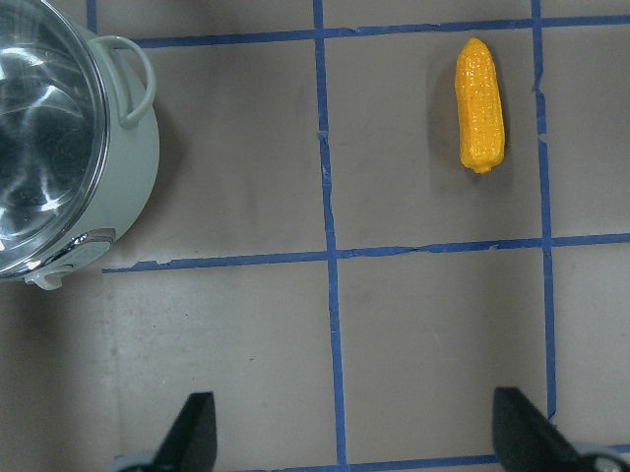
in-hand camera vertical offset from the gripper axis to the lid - 14cm up.
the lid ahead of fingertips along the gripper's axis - 26cm.
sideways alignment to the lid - 25cm left.
